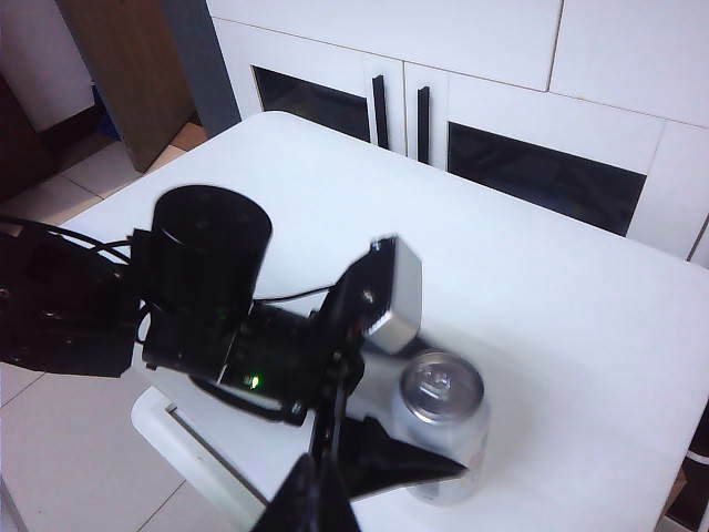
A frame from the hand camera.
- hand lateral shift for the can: Right by 0.054 metres
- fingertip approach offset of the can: 0.159 metres
